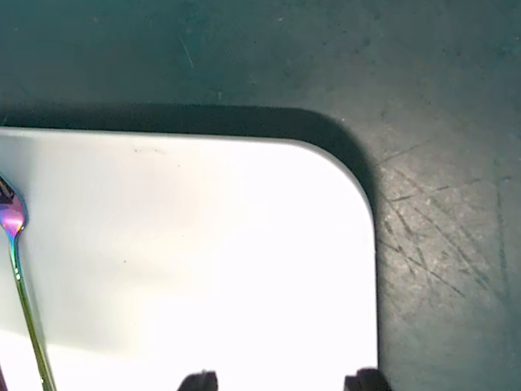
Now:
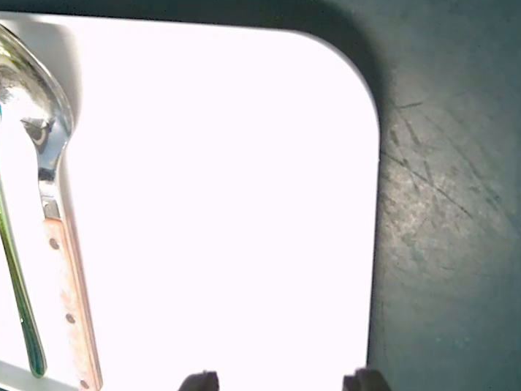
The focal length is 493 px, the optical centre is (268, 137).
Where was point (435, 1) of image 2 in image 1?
[414, 110]
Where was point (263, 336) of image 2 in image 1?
out of view
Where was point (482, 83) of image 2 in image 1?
[462, 178]
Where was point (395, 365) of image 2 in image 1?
out of view
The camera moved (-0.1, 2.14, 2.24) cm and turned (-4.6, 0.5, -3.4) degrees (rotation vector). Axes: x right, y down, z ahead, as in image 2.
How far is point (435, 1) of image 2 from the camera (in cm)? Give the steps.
Same point in image 1: (414, 110)
Lens distortion: small, but non-square pixels can throw off triangulation
Estimated depth ≈ 16.8 cm
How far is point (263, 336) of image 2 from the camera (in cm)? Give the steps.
Same point in image 1: out of view, so can't triangulate
Estimated depth ≈ 23.8 cm
